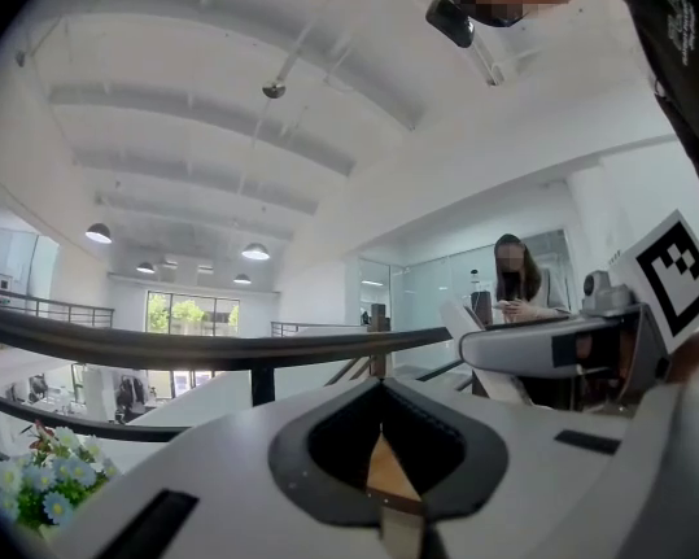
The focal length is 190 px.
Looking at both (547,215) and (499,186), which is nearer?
(499,186)

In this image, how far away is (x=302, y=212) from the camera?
165.60 inches

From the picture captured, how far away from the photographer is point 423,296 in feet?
13.111

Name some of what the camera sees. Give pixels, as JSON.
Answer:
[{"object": "flowers", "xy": [35, 475]}]

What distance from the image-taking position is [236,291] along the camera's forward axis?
17.775ft

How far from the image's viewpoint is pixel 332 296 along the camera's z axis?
373.8cm

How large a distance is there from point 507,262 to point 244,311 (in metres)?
6.212

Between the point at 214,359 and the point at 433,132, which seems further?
the point at 433,132

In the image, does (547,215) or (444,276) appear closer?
(547,215)

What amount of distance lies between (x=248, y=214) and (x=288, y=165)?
1836 millimetres

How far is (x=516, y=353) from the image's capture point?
8.8cm

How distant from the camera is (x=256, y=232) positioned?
4.720 meters

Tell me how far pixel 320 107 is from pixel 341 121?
34.6 centimetres

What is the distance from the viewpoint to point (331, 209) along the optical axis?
3.700 metres

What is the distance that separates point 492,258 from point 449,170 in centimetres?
203.0

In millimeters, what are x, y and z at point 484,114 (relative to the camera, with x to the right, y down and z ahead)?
(1287, -1685, 1349)

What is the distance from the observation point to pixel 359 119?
7.401 feet

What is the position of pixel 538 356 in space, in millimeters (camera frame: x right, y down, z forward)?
(106, 44, 76)
